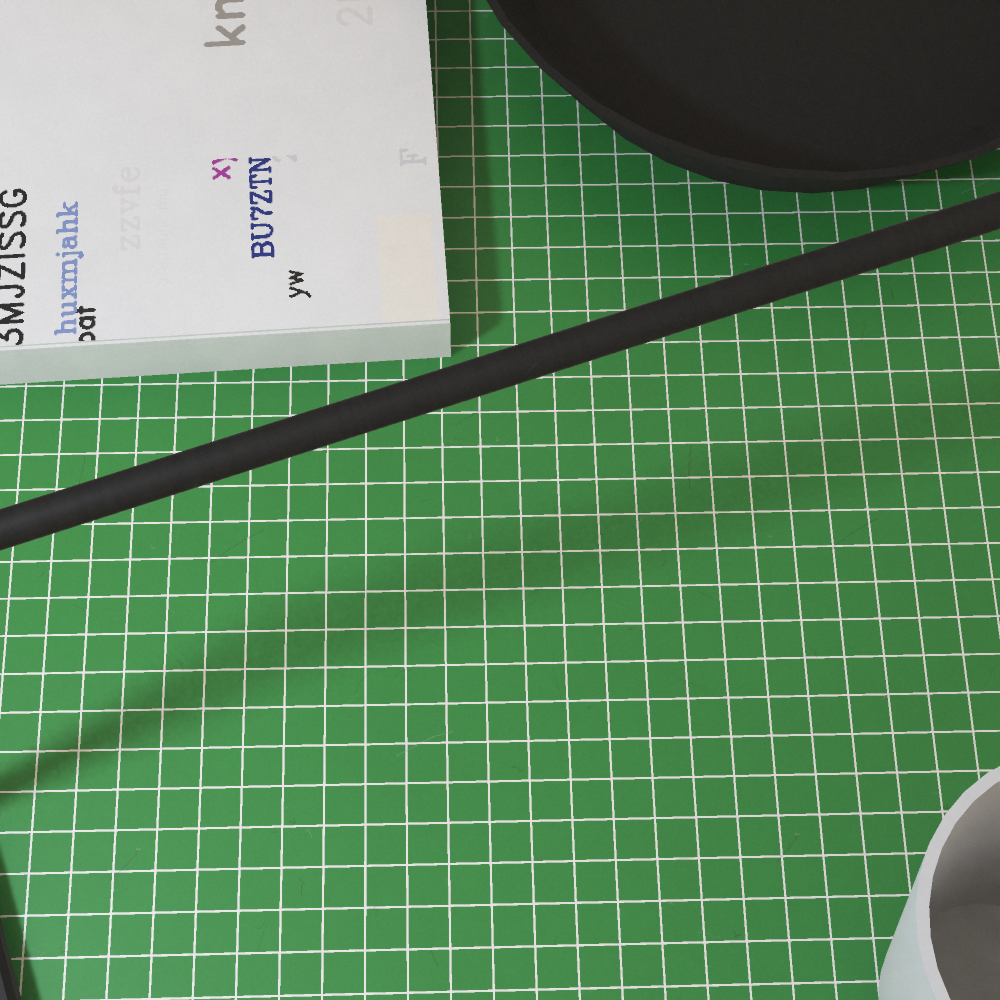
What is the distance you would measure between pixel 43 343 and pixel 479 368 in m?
0.222

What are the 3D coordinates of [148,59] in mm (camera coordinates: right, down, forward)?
(-115, -144, 627)

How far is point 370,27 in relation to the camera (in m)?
0.633

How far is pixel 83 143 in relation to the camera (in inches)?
24.16

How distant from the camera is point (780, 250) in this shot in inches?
24.75

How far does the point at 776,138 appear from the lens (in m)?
0.641

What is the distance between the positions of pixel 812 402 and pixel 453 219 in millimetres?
132

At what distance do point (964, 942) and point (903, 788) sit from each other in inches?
1.85

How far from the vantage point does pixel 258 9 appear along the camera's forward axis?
63.6 centimetres

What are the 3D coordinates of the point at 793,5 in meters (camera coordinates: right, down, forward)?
(0.102, -0.171, 0.663)

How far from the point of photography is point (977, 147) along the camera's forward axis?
0.593m

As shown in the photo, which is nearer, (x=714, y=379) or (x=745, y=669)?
(x=745, y=669)

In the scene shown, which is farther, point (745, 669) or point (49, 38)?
point (49, 38)

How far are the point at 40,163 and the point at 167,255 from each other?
54 mm

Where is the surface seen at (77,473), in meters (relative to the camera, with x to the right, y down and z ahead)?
(-0.131, -0.008, 0.593)

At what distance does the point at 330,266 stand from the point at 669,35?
15.3 cm

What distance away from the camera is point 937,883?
49.9 cm

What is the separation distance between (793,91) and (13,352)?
273 millimetres

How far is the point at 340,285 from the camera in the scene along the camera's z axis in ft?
1.950

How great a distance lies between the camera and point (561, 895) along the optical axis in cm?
54.3
